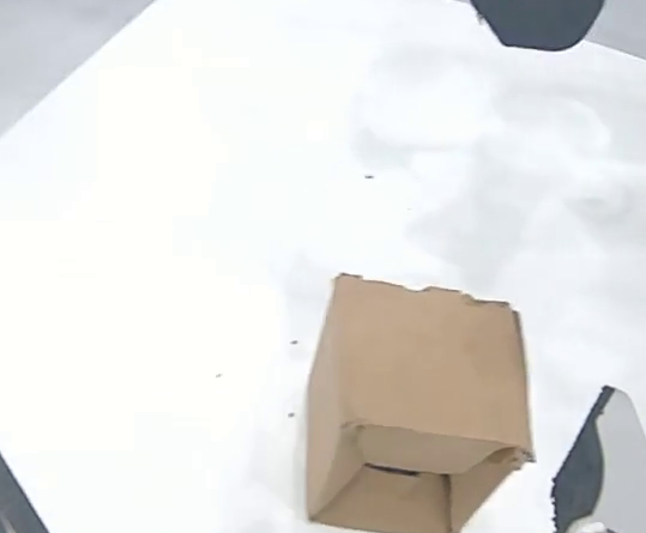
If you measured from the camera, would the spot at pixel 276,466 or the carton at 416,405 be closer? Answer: carton at 416,405
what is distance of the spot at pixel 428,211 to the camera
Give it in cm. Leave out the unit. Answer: 43.2
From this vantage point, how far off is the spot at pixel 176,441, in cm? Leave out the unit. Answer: 27.0
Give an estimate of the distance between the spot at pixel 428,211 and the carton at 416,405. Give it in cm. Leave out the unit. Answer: 24.6
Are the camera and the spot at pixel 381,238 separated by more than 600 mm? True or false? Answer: False
